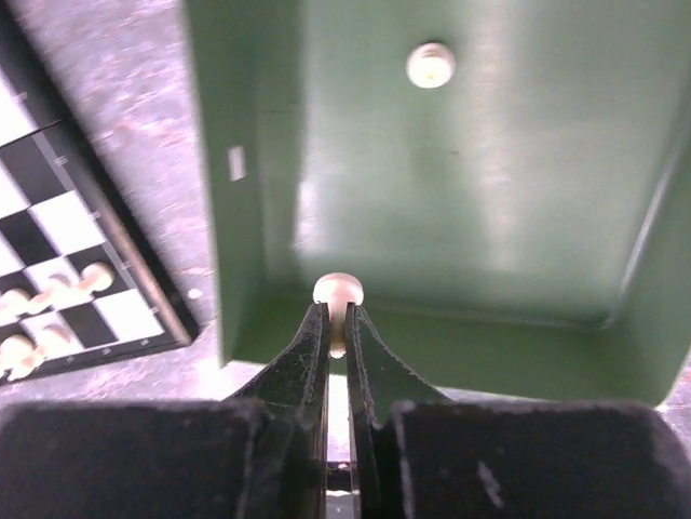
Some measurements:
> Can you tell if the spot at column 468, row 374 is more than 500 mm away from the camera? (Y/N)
N.
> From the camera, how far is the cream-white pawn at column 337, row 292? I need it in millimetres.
156
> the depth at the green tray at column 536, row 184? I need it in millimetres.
218
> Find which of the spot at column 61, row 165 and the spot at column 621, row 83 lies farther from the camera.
spot at column 61, row 165
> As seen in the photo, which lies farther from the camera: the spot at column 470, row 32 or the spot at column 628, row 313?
spot at column 628, row 313
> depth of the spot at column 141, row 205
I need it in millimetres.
261
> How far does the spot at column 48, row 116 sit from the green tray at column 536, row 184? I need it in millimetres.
240
